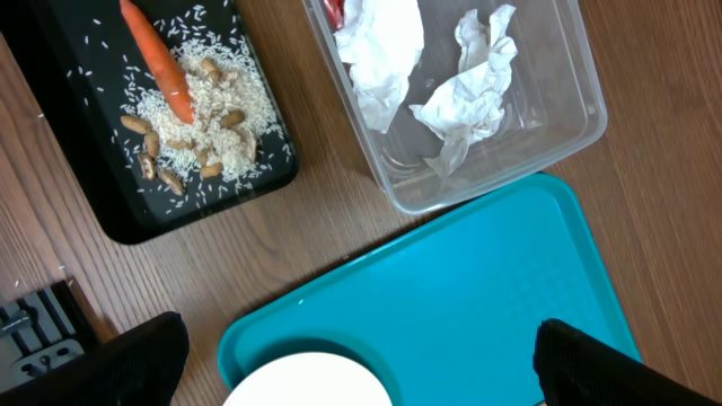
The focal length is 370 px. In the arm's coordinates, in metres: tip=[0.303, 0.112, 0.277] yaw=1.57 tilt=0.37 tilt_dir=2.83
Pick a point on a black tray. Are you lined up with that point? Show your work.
Black tray: pixel (46, 26)
Going straight down, the gripper lands at: (329, 207)
Gap right in the image ≈ -0.256 m
Gap up in the image ≈ 0.165 m
Image right, in the arm's axes = (cos(yaw), sin(yaw)) = (cos(1.57), sin(1.57)) = (0.001, 1.000)
Image up, in the arm's axes = (-sin(yaw), cos(yaw)) = (-1.000, 0.001)
Move = gap right × image right + gap up × image up = -0.256 × (0.001, 1.000) + 0.165 × (-1.000, 0.001) = (-0.165, -0.256) m
Target = tip + move = (0.303, 0.112) + (-0.165, -0.256) = (0.138, -0.144) m
Distance to move = √((-0.165)² + (-0.256)²) = 0.305 m
Lined up (within 0.02 m)? 0.305 ≥ 0.02, so no
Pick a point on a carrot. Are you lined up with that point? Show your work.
Carrot: pixel (166, 71)
Going straight down, the gripper lands at: (329, 207)
Gap right in the image ≈ -0.144 m
Gap up in the image ≈ 0.123 m
Image right, in the arm's axes = (cos(yaw), sin(yaw)) = (cos(1.57), sin(1.57)) = (0.001, 1.000)
Image up, in the arm's axes = (-sin(yaw), cos(yaw)) = (-1.000, 0.001)
Move = gap right × image right + gap up × image up = -0.144 × (0.001, 1.000) + 0.123 × (-1.000, 0.001) = (-0.123, -0.144) m
Target = tip + move = (0.303, 0.112) + (-0.123, -0.144) = (0.180, -0.032) m
Distance to move = √((-0.123)² + (-0.144)²) = 0.189 m
Lined up (within 0.02 m)? 0.189 ≥ 0.02, so no
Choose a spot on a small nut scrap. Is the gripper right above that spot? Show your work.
Small nut scrap: pixel (137, 124)
Going straight down, the gripper lands at: (329, 207)
Gap right in the image ≈ -0.181 m
Gap up in the image ≈ 0.079 m
Image right, in the arm's axes = (cos(yaw), sin(yaw)) = (cos(1.57), sin(1.57)) = (0.001, 1.000)
Image up, in the arm's axes = (-sin(yaw), cos(yaw)) = (-1.000, 0.001)
Move = gap right × image right + gap up × image up = -0.181 × (0.001, 1.000) + 0.079 × (-1.000, 0.001) = (-0.079, -0.181) m
Target = tip + move = (0.303, 0.112) + (-0.079, -0.181) = (0.224, -0.069) m
Distance to move = √((-0.079)² + (-0.181)²) = 0.197 m
Lined up (within 0.02 m)? 0.197 ≥ 0.02, so no
